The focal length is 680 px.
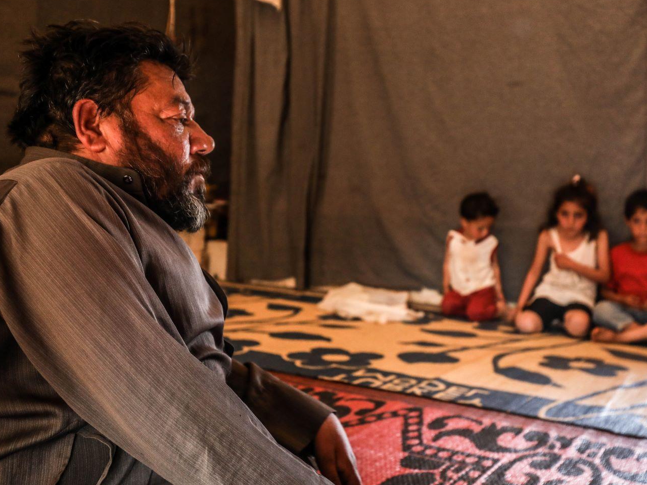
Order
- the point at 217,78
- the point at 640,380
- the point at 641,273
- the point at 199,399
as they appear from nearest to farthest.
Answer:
1. the point at 199,399
2. the point at 640,380
3. the point at 641,273
4. the point at 217,78

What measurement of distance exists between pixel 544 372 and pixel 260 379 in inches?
56.0

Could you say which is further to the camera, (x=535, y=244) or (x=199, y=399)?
(x=535, y=244)

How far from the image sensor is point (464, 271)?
356 centimetres

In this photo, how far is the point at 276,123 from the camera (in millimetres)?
4271

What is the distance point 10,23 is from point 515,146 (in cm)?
269

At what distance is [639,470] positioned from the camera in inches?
59.3

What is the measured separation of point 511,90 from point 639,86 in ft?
2.09

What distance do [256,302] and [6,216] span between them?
3004mm

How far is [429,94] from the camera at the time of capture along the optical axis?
3.77m

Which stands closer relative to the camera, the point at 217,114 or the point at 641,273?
the point at 641,273

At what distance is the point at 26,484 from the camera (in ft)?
2.65

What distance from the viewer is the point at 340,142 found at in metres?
4.14

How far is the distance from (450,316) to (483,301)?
20 cm

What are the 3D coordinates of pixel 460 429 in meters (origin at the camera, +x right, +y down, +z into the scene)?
(0.36, 0.49, 1.77)

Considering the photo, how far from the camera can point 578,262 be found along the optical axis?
3246 mm

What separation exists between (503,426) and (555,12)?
7.87ft

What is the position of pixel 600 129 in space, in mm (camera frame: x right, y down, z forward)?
(1389, -566, 3292)

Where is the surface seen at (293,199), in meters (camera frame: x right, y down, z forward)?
(-0.19, -0.27, 4.27)

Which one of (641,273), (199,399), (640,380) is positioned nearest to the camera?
(199,399)

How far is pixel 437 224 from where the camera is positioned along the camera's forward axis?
3800 millimetres

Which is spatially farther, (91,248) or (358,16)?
(358,16)

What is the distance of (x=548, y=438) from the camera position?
1.70m
